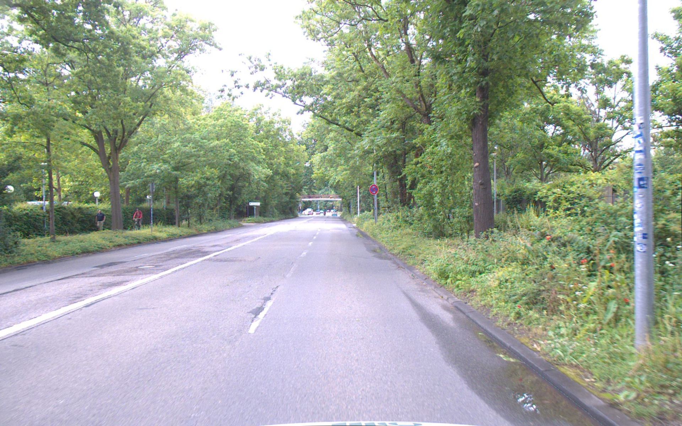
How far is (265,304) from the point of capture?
9.45 metres

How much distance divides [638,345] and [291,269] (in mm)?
10568

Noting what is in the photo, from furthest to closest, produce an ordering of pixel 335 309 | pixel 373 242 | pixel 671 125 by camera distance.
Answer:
pixel 373 242 → pixel 671 125 → pixel 335 309

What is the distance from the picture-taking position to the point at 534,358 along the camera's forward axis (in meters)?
5.81

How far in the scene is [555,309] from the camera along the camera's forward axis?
6.76 metres

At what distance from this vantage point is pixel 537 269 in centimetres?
725

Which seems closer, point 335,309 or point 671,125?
point 335,309

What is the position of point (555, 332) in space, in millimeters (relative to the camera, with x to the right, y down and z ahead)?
(2310, 1295, 6353)

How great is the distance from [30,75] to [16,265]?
8119 millimetres

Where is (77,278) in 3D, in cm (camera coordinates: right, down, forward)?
(-648, 159, 1382)

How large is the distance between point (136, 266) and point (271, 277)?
5.37m

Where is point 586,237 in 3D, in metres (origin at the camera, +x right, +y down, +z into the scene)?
(2.88, 0.32, 6.89)

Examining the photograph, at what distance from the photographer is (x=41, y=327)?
7583mm

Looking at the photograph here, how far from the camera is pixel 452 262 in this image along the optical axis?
410 inches

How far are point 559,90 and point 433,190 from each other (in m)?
24.3

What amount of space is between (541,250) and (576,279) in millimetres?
885

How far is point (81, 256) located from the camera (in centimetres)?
2267

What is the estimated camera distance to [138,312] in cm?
861

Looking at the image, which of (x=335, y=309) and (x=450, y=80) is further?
(x=450, y=80)

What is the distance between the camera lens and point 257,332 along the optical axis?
23.4 feet

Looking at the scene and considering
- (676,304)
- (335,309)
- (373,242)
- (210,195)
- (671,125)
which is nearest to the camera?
(676,304)

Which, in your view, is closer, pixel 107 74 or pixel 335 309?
pixel 335 309

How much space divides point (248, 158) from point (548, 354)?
171ft
